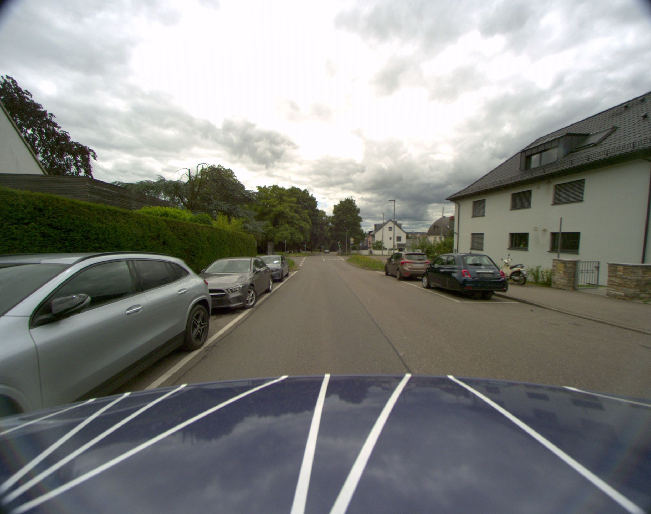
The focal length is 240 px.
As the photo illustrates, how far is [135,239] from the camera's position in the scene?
22.8 feet

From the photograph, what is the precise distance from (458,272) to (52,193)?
15.9m

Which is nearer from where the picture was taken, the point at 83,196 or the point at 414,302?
the point at 414,302

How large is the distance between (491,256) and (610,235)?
24.5 ft

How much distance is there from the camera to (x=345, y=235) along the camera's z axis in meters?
55.1

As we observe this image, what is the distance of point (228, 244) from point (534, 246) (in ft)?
61.6

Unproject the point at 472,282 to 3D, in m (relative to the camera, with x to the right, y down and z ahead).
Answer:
(4.51, 0.78, 7.27)

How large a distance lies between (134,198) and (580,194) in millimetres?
24108

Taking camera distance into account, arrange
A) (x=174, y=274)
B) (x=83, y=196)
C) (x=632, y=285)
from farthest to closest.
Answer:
(x=83, y=196) → (x=632, y=285) → (x=174, y=274)

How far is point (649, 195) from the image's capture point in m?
9.81

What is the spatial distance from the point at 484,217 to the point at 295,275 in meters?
15.8

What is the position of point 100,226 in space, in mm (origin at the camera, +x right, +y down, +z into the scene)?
(-5450, -740, 5863)

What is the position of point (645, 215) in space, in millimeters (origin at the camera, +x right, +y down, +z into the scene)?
(13659, -1779, 10036)

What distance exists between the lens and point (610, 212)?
36.7 feet

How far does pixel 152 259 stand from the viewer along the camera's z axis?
7.63m

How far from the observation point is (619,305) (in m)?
7.00

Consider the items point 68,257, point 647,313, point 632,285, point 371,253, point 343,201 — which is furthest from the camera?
point 343,201

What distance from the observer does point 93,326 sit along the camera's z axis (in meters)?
2.27

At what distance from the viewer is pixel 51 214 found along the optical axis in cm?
489

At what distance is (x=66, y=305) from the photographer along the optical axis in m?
2.98

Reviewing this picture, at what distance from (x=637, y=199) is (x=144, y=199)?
81.3ft

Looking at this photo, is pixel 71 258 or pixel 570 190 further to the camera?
pixel 570 190

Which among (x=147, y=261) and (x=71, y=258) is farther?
(x=147, y=261)
